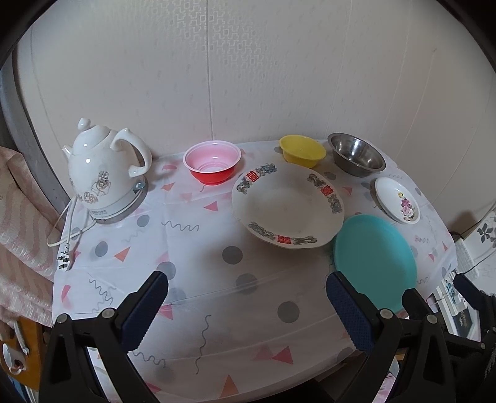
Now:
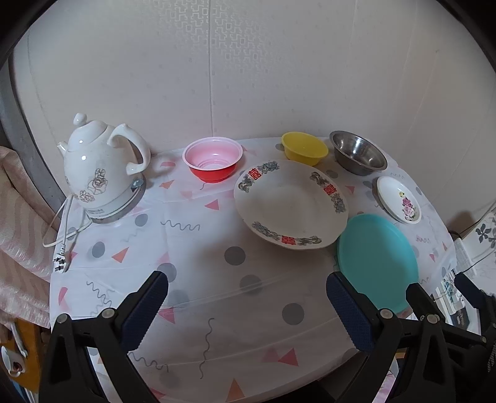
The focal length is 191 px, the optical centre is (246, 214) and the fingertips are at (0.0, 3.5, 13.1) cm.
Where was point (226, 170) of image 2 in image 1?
[225, 172]
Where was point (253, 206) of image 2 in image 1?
[250, 207]
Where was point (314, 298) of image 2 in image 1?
[308, 297]
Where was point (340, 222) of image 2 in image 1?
[336, 222]
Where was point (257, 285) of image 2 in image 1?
[253, 283]
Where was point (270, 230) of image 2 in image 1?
[266, 230]
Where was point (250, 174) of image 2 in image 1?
[248, 176]
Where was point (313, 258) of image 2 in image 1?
[309, 257]
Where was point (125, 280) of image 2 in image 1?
[126, 278]
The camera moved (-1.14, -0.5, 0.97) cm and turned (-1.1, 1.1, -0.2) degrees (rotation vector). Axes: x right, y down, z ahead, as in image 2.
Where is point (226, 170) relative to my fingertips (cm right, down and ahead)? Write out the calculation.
Match in image 1: (225, 172)
Lens distortion: small
With the camera's turn undone = (225, 172) rotated by (1.1, -1.1, 0.2) degrees = (221, 168)
Parallax in x = 221 − 226 = -5 px, too small to triangulate
Estimated depth ≈ 35.8 cm
Right of the camera ≈ -3.9 cm
Down from the camera ≈ -8.6 cm
From the fingertips = (right, down, depth) − fingertips = (-3.9, -8.6, 35.8) − (0.0, 3.5, 13.1) = (-3.9, -12.1, 22.7) cm
Would the fingertips close on that exact spot? no
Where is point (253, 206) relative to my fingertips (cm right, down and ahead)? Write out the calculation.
Match in image 1: (250, 207)
Lens distortion: small
With the camera's turn undone = (250, 207) rotated by (1.1, -1.1, 0.2) degrees = (246, 203)
Parallax in x = 246 − 253 = -7 px, too small to triangulate
Estimated depth ≈ 33.4 cm
Right of the camera = (x − centre x) × depth / focal length = (253 − 246) × 33.4 / 191 = 1.2 cm
Down from the camera = (y − centre y) × depth / focal length = (206 − 214) × 33.4 / 191 = -1.4 cm
From the fingertips = (right, down, depth) − fingertips = (1.2, -1.4, 33.4) − (0.0, 3.5, 13.1) = (1.2, -4.9, 20.3) cm
Would the fingertips close on that exact spot? no
